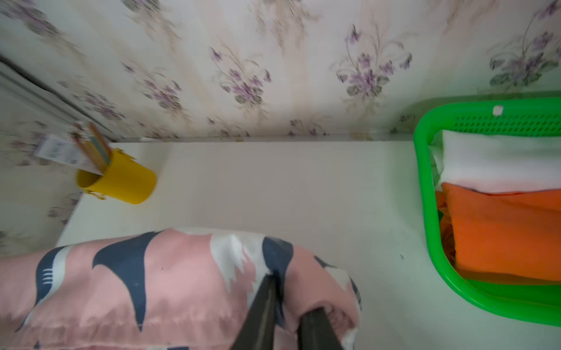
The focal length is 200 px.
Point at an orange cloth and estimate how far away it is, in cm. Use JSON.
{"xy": [507, 227], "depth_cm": 25.3}
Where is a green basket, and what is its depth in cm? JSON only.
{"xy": [453, 114], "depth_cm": 32.4}
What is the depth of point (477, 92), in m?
0.336
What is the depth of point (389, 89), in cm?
36.1
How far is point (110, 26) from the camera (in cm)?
36.1
